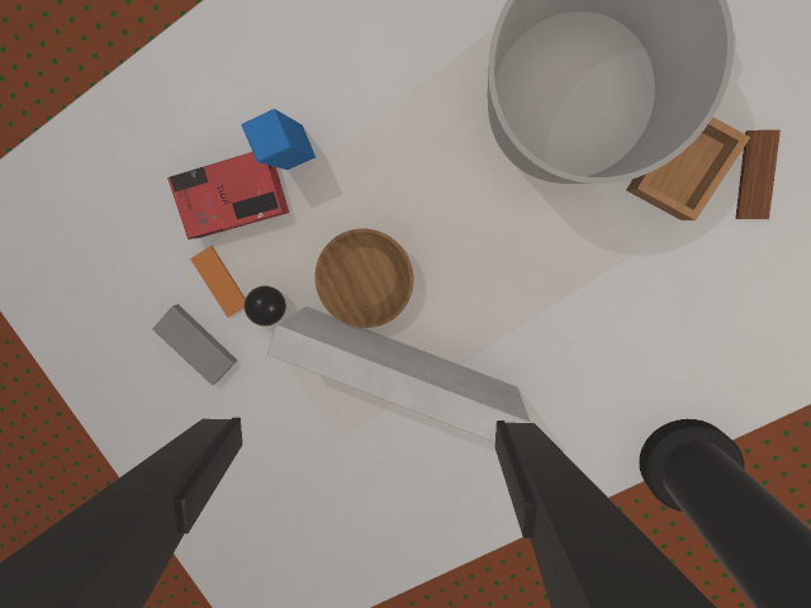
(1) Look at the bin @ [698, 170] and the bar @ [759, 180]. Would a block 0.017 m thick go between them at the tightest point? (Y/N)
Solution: N
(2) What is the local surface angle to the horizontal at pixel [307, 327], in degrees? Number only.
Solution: 90
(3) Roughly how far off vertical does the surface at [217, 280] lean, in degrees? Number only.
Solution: 90
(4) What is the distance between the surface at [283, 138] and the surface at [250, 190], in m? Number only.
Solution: 0.083
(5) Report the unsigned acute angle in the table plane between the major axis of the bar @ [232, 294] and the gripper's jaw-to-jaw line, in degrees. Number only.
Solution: 59
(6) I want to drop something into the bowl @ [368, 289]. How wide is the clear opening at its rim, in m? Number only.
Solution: 0.088
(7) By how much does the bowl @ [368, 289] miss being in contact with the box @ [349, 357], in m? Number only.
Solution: 0.004
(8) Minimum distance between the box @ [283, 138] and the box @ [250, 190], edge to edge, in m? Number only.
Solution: 0.007
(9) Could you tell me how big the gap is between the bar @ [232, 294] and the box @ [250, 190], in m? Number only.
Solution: 0.010
